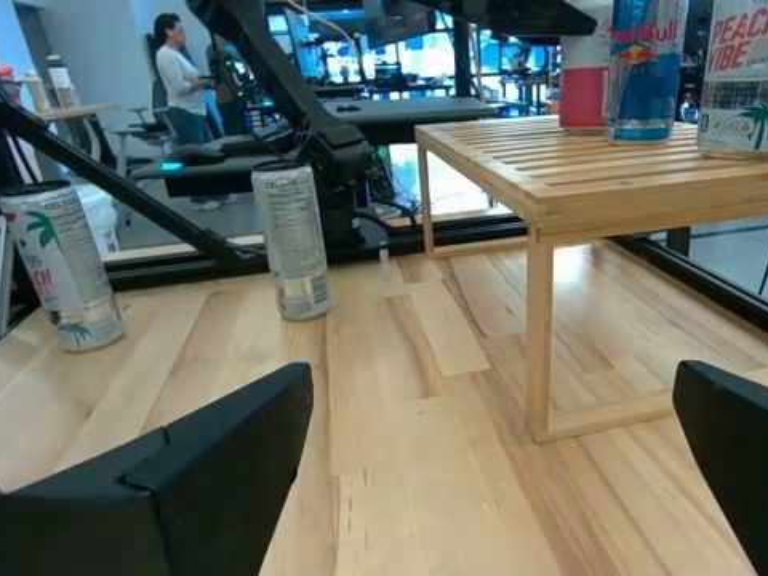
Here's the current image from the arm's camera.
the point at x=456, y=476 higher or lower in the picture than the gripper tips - Lower
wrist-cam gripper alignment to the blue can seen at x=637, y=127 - Right by 13.5 cm, then up by 3.4 cm
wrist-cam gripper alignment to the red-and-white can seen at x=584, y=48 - Right by 10.5 cm, then up by 9.5 cm
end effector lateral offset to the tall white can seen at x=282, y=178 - Left by 16.7 cm
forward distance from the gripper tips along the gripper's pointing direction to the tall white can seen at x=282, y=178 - 38.6 cm
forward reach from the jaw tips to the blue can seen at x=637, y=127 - 32.7 cm
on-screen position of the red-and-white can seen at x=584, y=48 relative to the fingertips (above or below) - Above
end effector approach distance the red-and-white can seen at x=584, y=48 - 39.5 cm
